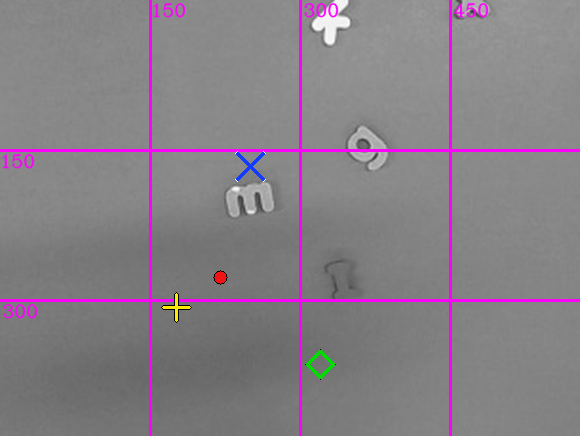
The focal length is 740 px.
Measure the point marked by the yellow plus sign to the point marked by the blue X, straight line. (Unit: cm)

13.4

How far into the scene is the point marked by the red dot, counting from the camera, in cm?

61.0

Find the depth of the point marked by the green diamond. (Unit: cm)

61.3

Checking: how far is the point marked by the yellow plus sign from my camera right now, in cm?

61.7

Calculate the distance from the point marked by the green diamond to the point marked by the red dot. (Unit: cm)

11.2

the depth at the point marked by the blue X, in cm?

59.3

